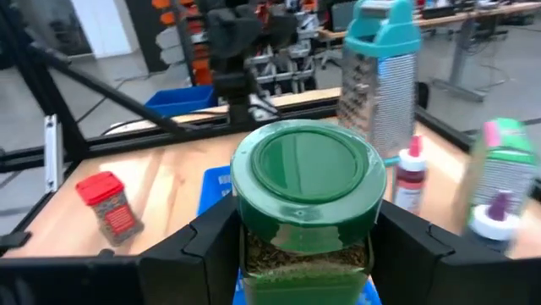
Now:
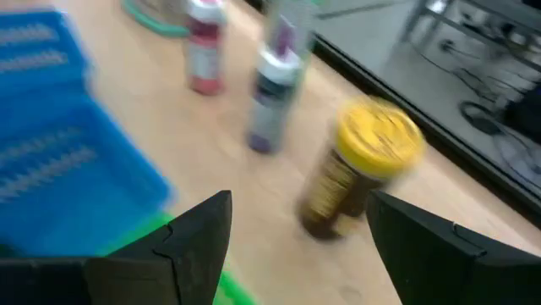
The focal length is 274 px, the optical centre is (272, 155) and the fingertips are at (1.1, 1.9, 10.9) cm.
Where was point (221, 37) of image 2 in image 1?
[423, 181]
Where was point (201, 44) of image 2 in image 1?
[403, 185]
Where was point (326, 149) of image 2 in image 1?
out of view
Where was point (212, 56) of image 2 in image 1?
[414, 195]
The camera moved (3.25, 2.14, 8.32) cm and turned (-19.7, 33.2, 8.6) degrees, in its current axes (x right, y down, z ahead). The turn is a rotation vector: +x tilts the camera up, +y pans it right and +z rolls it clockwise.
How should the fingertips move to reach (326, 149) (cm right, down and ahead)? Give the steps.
In image 1: out of view, so can't triangulate
Depth ≈ 16.9 cm
Right of the camera = (x - centre x) · depth / focal length = (326 - 272) · 16.9 / 274 = 3.3 cm
Down from the camera = (y - centre y) · depth / focal length = (149 - 155) · 16.9 / 274 = -0.4 cm
Offset = (right, down, depth) - fingertips = (3.3, -0.4, 16.9) - (1.1, 1.9, 10.9) = (2.2, -2.3, 6.0) cm
Between the fingers? no
